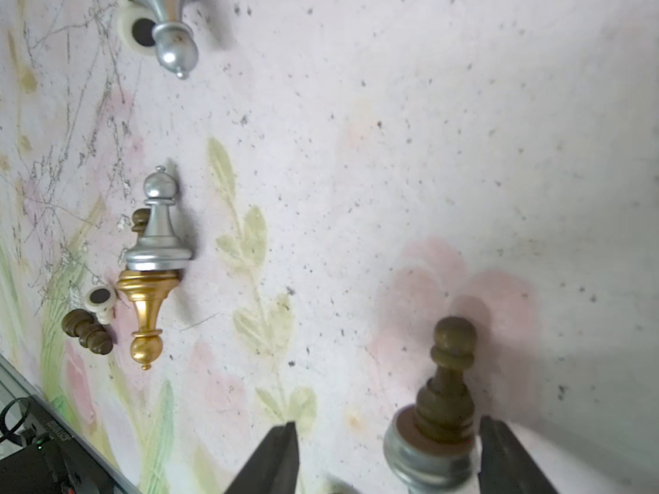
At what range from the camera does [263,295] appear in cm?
16.3

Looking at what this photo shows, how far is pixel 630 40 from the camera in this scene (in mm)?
66

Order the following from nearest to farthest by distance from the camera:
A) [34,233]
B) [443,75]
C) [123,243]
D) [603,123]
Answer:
[603,123]
[443,75]
[123,243]
[34,233]

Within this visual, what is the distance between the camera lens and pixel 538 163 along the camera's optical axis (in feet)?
0.27

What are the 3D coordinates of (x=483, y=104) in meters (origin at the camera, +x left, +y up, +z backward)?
(-0.037, 0.032, -0.088)

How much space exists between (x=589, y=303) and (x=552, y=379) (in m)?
0.02

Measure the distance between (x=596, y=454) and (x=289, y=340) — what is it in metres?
0.11

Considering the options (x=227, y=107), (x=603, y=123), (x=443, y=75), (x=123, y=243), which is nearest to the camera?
(x=603, y=123)

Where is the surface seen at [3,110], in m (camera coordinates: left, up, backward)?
(0.247, 0.100, -0.334)

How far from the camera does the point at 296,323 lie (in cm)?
15.3

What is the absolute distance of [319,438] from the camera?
160mm

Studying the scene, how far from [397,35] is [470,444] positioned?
10.2 centimetres

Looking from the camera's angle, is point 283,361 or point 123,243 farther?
point 123,243

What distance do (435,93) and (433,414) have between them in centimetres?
7.7

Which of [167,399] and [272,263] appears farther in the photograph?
[167,399]

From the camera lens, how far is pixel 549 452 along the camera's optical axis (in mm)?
97

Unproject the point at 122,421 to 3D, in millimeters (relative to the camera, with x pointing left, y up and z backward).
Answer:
(142, -113, -307)

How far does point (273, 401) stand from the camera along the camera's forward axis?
17.5cm

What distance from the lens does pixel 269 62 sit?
0.434ft

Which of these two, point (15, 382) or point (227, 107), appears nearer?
point (227, 107)

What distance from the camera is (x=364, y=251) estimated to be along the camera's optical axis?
123mm

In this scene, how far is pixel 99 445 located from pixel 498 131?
38.8cm
